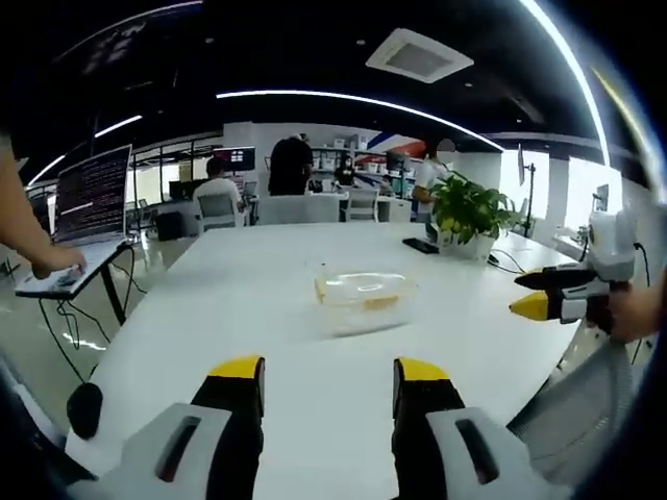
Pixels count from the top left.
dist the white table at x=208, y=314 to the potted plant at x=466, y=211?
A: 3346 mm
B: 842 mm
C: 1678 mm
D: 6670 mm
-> B
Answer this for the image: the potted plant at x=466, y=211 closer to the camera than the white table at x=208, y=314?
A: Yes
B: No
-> B
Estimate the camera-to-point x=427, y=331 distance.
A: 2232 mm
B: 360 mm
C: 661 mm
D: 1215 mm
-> B
